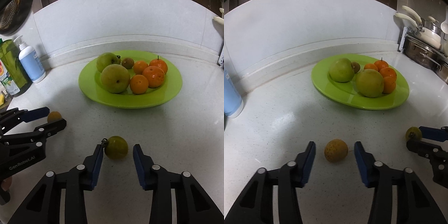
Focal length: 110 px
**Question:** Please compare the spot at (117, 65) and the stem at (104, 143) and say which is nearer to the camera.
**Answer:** the stem at (104, 143)

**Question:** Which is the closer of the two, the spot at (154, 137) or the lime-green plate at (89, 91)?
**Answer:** the spot at (154, 137)

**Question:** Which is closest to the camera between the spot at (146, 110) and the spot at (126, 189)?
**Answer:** the spot at (126, 189)

